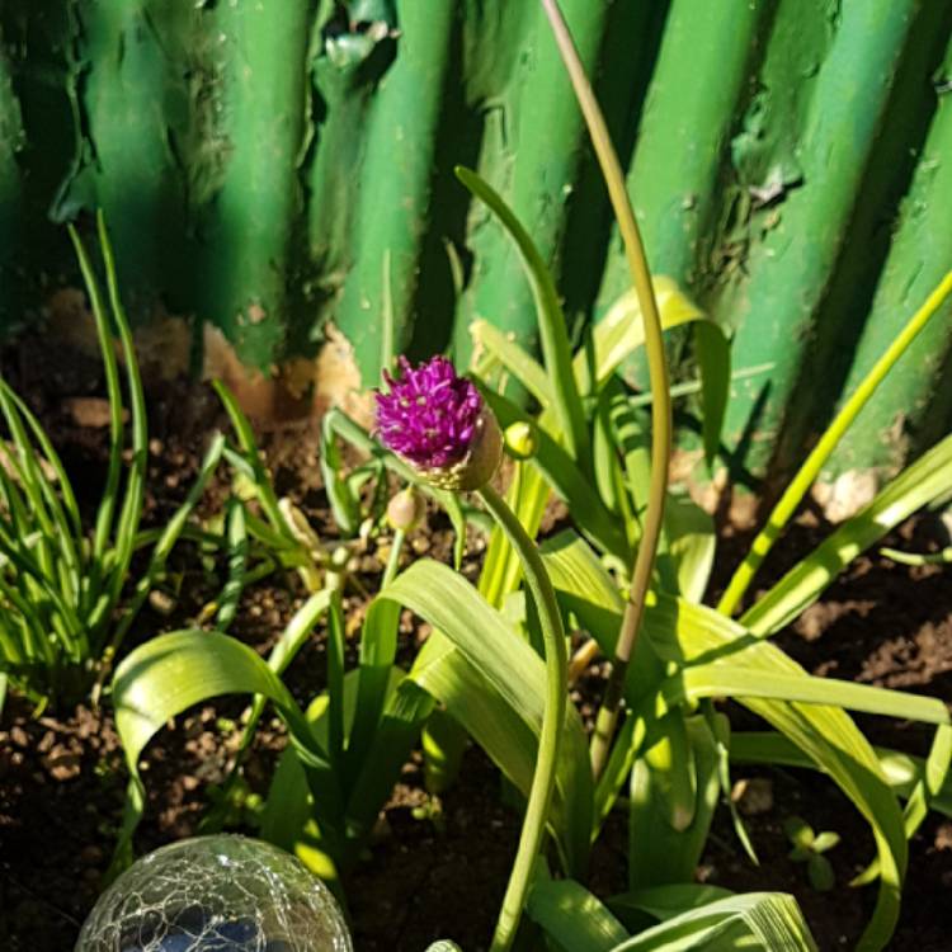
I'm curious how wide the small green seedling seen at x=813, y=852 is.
Approximately 2.0 cm
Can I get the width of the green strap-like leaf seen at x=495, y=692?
Approximately 3.4 cm
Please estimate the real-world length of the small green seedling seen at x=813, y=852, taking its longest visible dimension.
Approximately 3.2 cm
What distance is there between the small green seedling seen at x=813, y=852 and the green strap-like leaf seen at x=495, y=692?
Approximately 18.5 cm
